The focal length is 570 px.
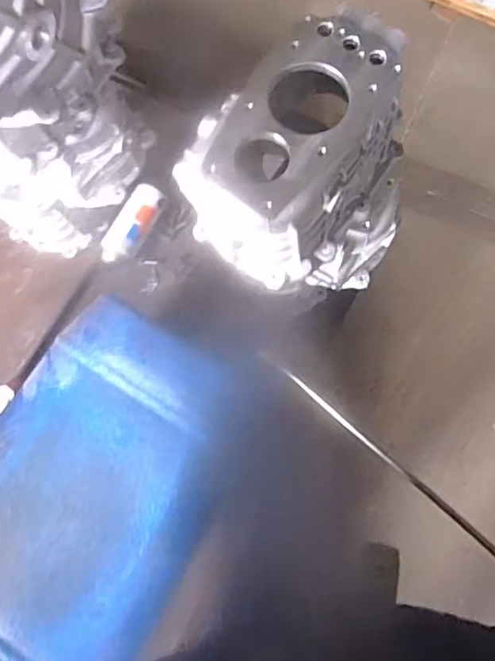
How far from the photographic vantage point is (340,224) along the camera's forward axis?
2.060 ft

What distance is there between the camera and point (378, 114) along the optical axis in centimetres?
53.5

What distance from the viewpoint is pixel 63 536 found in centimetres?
69.7

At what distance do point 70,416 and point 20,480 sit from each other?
84mm

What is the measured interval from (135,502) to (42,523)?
104 millimetres

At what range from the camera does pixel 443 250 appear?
154.2 cm

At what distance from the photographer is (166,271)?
3.236ft

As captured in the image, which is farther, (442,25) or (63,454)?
(442,25)

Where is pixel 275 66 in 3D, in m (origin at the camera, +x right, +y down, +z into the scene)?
(0.027, -0.258, 0.517)

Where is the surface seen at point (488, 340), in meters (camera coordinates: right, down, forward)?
(0.691, 0.022, 1.619)

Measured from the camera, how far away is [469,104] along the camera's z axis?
61.45 inches

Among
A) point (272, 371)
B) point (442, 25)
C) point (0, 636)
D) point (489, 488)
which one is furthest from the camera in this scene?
point (489, 488)

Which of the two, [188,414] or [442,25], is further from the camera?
[442,25]

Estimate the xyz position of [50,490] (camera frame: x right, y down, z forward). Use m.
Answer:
(-0.222, 0.174, 0.703)

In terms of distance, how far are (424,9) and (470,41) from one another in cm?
16.4

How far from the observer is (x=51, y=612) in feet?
2.25

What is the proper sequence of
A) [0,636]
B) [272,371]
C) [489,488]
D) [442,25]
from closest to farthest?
[0,636] < [272,371] < [442,25] < [489,488]

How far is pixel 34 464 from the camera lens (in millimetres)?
709

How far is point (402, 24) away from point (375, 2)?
0.10m

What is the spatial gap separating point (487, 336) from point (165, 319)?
1.04 metres

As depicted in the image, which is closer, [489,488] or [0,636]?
[0,636]

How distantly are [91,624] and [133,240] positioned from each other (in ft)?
1.77

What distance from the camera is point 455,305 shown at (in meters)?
1.60
